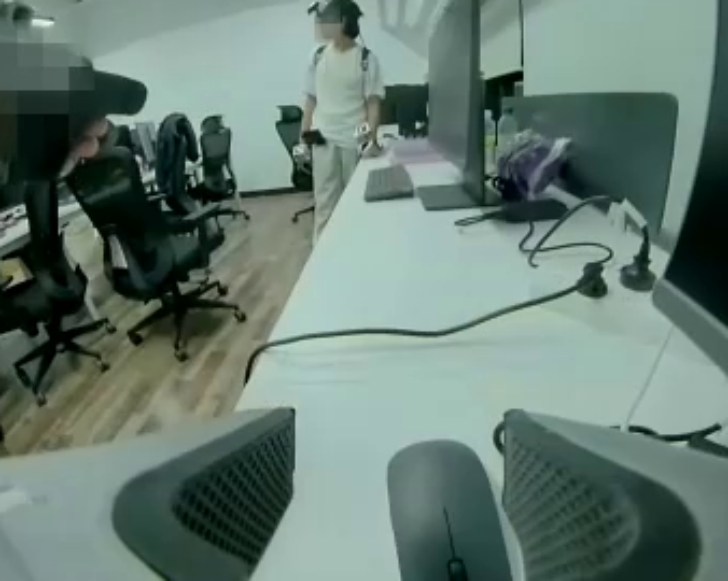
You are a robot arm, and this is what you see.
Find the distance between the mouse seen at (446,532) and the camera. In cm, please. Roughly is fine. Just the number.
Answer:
15
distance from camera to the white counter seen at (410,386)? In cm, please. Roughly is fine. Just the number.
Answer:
28
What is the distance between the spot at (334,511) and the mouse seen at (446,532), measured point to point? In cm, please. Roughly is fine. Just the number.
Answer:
8
